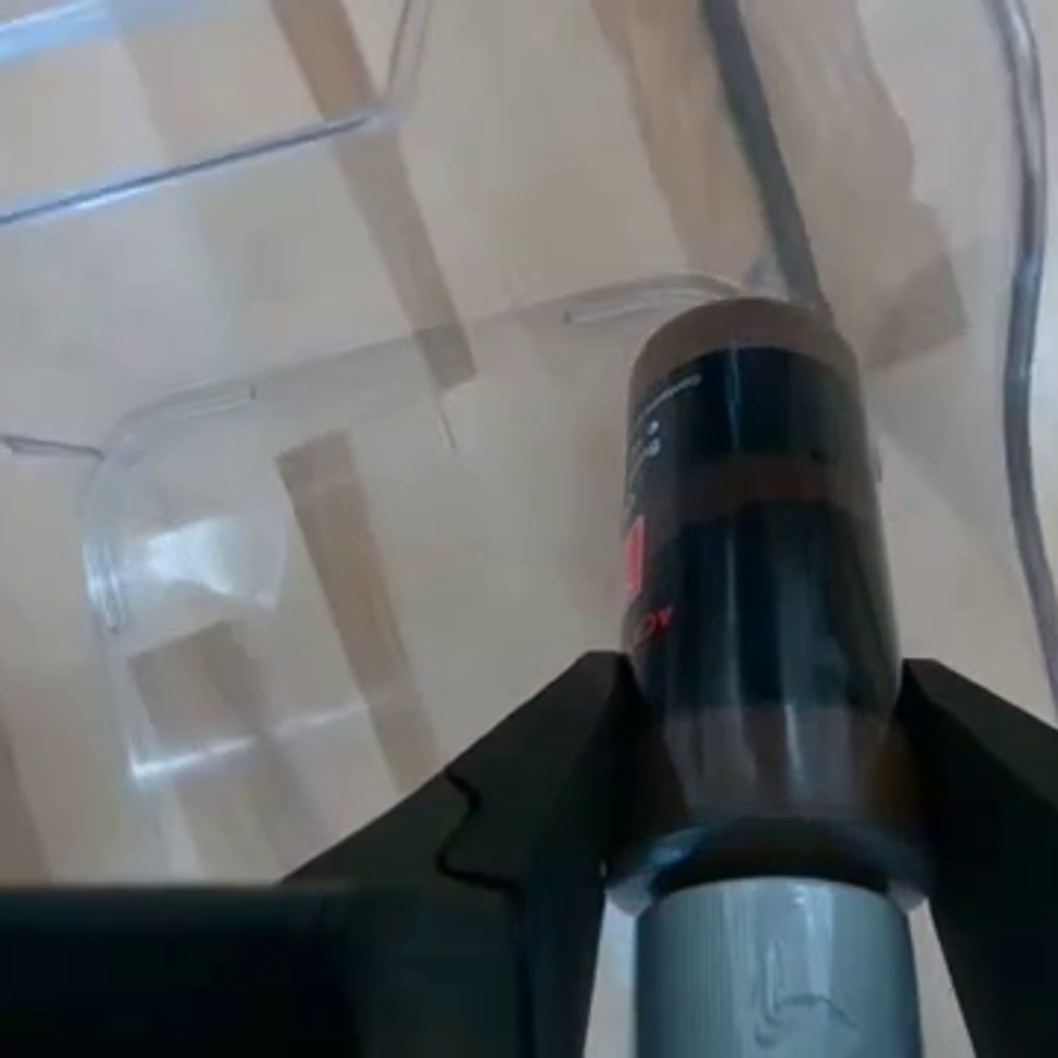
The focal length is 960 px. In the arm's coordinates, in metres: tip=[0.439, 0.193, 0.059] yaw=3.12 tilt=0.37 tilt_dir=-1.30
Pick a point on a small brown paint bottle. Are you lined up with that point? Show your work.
Small brown paint bottle: pixel (742, 559)
Where the gripper would land: (763, 696)
Error right in the image ~ -0.002 m
Error up in the image ~ 0.016 m
Image right, in the arm's axes = (cos(yaw), sin(yaw)) = (cos(3.12), sin(3.12)) = (-1.000, 0.022)
Image up, in the arm's axes = (-sin(yaw), cos(yaw)) = (-0.022, -1.000)
Move = error right * image right + error up * image up = -0.002 * (-1.000, 0.022) + 0.016 * (-0.022, -1.000) = (0.002, -0.016) m
Target = tip + move = (0.439, 0.193) + (0.002, -0.016) = (0.441, 0.177) m
Distance to move = sqrt(0.002**2 + (-0.016)**2) = 0.016 m
Lined up (within 0.02 m)? 0.016 < 0.02, so yes
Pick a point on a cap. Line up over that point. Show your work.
Cap: pixel (780, 971)
Where the gripper would land: (763, 696)
Error right in the image ~ 0.001 m
Error up in the image ~ -0.016 m
Image right, in the arm's axes = (cos(yaw), sin(yaw)) = (cos(3.12), sin(3.12)) = (-1.000, 0.022)
Image up, in the arm's axes = (-sin(yaw), cos(yaw)) = (-0.022, -1.000)
Move = error right * image right + error up * image up = 0.001 * (-1.000, 0.022) + (-0.016) * (-0.022, -1.000) = (-0.001, 0.016) m
Target = tip + move = (0.439, 0.193) + (-0.001, 0.016) = (0.438, 0.209) m
Distance to move = sqrt((-0.001)**2 + 0.016**2) = 0.016 m
Lined up before moving (within 0.02 m)? 0.016 < 0.02, so yes
